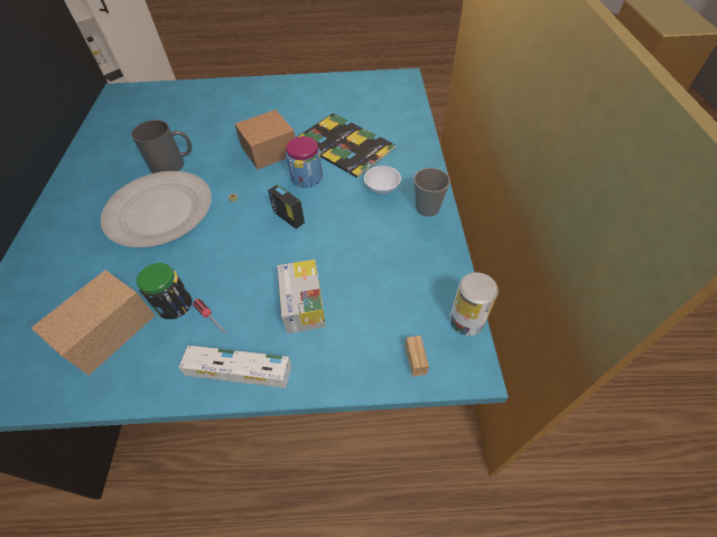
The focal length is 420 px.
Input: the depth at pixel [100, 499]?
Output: 123.8 centimetres
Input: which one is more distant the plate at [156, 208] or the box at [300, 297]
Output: the plate
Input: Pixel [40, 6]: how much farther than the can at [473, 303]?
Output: 39.7 centimetres
